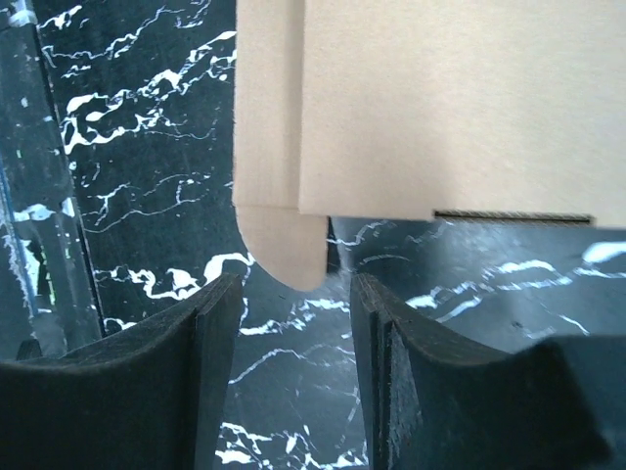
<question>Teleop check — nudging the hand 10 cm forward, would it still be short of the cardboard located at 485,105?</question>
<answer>no</answer>
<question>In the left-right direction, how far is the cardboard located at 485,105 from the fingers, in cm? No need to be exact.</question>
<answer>8 cm to the right</answer>
